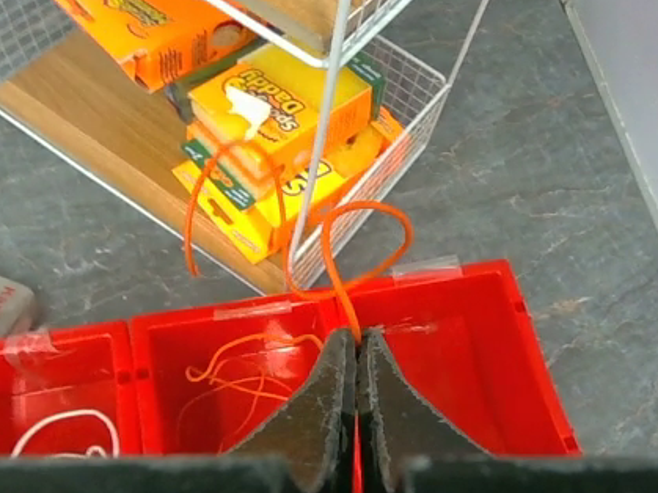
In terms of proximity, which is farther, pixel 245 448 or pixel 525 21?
pixel 525 21

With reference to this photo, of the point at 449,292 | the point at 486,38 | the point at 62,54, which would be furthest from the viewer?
the point at 486,38

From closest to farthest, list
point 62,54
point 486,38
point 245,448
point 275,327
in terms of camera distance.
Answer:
point 245,448 → point 275,327 → point 62,54 → point 486,38

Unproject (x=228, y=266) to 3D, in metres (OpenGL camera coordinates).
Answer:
(-0.073, -0.015, -0.456)

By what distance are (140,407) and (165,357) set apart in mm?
43

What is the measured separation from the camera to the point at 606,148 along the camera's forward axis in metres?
0.557

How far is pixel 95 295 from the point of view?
1.447ft

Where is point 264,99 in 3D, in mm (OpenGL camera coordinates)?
(-41, 95, -405)

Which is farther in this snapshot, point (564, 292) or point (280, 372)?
point (564, 292)

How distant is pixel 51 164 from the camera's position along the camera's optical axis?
486mm

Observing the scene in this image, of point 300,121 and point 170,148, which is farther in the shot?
point 170,148

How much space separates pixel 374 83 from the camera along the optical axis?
426 mm

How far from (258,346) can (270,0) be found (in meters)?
0.231

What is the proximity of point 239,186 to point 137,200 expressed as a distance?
94 mm

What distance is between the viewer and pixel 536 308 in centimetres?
47.3

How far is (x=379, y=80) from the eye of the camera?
427mm

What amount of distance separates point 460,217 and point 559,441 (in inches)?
8.31

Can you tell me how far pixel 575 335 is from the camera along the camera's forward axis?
466 millimetres

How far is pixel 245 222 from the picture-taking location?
45.9 centimetres

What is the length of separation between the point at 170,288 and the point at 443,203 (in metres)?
0.227

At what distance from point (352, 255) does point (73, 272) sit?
0.668 feet

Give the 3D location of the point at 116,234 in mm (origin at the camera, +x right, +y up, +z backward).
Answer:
(-156, 8, -464)

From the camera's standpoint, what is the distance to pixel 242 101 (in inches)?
15.54
